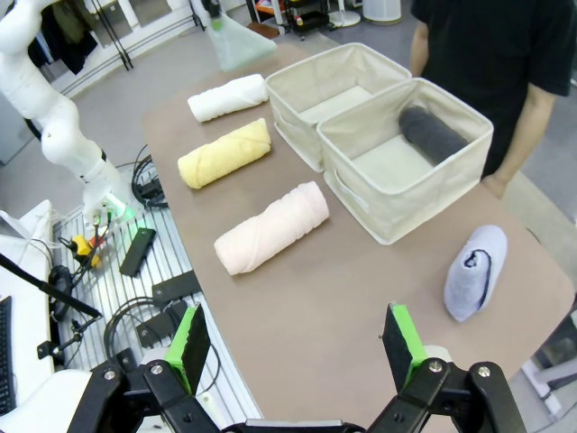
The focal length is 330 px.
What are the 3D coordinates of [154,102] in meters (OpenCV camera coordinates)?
(-1.252, -1.137, 2.732)

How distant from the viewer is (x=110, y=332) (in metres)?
0.721

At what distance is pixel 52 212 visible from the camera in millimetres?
1001

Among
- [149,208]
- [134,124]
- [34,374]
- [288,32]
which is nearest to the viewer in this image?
[34,374]

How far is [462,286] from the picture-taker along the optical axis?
385mm

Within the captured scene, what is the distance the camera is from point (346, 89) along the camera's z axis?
839 millimetres

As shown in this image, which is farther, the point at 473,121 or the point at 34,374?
the point at 34,374

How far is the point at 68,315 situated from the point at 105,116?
108.17 inches

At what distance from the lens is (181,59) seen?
10.289ft

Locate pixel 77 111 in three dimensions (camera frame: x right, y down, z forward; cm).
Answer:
(-57.5, -30.7, 72.1)

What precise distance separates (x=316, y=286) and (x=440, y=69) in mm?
625

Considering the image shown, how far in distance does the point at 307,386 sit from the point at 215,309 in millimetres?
220

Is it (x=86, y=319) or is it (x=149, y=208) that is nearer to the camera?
(x=86, y=319)

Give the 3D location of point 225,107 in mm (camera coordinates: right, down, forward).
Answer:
(-174, -321, 852)

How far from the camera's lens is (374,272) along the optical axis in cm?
56.0

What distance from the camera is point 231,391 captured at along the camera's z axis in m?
0.623

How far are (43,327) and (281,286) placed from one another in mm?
728

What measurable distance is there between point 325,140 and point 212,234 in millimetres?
303

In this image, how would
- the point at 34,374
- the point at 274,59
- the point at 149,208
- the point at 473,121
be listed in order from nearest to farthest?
the point at 473,121
the point at 34,374
the point at 149,208
the point at 274,59

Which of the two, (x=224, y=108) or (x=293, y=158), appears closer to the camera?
(x=293, y=158)

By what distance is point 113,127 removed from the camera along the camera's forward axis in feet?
8.806

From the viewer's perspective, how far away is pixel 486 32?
0.513 meters

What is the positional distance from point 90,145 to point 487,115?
1050 millimetres
